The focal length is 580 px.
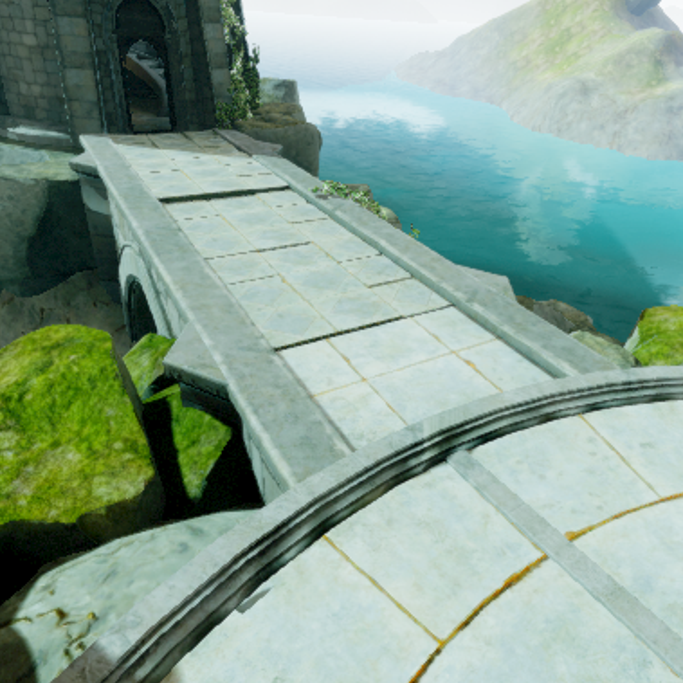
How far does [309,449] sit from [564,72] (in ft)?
181

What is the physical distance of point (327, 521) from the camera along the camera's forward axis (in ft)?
16.1

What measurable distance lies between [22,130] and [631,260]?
31.8m

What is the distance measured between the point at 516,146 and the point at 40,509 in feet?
157

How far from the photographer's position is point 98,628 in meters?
4.76

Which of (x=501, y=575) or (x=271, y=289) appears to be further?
(x=271, y=289)

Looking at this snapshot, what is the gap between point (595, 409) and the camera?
6115 mm

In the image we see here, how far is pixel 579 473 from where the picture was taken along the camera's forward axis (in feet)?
17.6

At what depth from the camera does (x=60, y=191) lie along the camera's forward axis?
565 inches

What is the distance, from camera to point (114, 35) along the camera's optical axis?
15550 mm

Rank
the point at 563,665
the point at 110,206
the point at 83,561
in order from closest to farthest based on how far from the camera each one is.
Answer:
the point at 563,665
the point at 83,561
the point at 110,206

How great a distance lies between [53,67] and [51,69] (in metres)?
0.07

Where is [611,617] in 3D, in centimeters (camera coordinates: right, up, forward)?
(198, -200, 414)

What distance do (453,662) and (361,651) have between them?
616 mm

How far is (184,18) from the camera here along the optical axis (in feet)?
52.9

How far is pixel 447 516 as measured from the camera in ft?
16.3

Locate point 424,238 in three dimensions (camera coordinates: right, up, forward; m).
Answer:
(6.24, 7.69, 41.85)

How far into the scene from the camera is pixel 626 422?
5.97 metres

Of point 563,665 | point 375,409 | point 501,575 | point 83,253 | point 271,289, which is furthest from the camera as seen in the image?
point 83,253

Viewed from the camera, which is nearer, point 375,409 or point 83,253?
point 375,409

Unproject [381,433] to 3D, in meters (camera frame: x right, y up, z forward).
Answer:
(0.43, -0.93, 6.01)

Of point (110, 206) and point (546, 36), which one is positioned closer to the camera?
point (110, 206)

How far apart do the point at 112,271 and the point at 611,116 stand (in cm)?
4024
